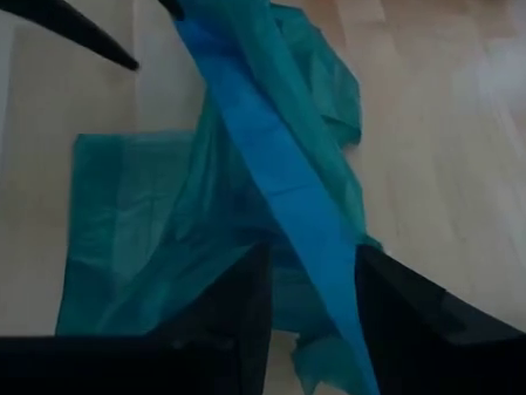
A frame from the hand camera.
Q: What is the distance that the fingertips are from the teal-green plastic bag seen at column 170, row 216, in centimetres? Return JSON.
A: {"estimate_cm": 17.3}
